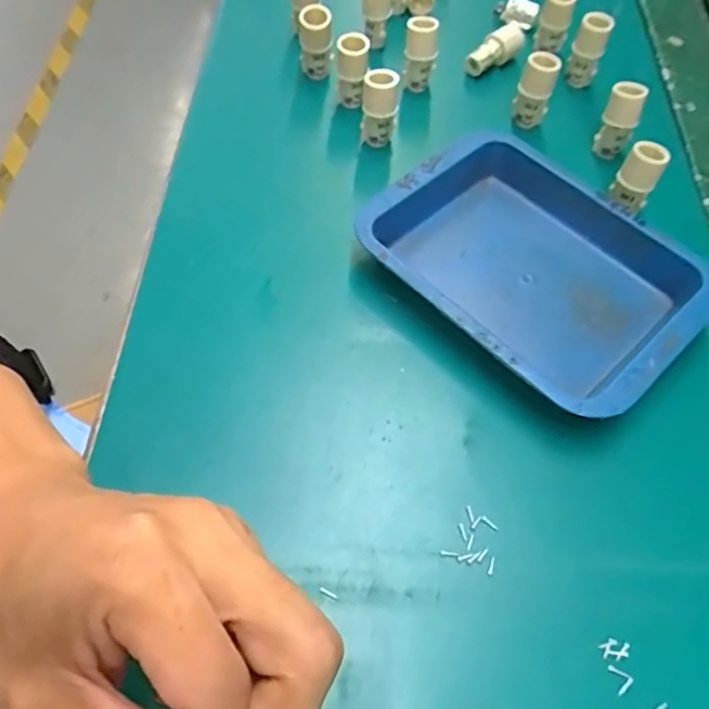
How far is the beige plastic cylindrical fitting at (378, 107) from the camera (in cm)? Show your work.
Edges: (382, 68), (376, 148)
Actual span ≈ 4.6 cm
Apparent span = √((382 - 376)² + (148 - 68)²) = 80 px
Focal length ≈ 640 px
Distance = focal length · actual span / apparent span = 640 · 4.6 / 80 = 36.8 cm
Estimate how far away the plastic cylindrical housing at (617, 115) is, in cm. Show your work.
Edges: (633, 81), (605, 159)
Actual span ≈ 4.8 cm
Apparent span = √((633 - 605)² + (159 - 81)²) = 83 px
Distance = focal length · actual span / apparent span = 640 · 4.8 / 83 = 37.0 cm
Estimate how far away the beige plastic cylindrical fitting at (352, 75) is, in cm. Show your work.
Edges: (352, 31), (352, 109)
Actual span ≈ 4.7 cm
Apparent span = 109 - 31 = 78 px
Distance = focal length · actual span / apparent span = 640 · 4.7 / 78 = 38.6 cm
